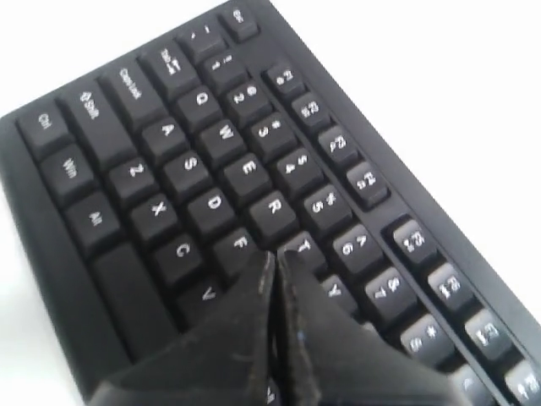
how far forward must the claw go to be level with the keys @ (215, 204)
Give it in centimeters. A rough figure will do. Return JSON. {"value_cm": 4}
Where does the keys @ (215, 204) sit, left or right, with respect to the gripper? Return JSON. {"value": "left"}
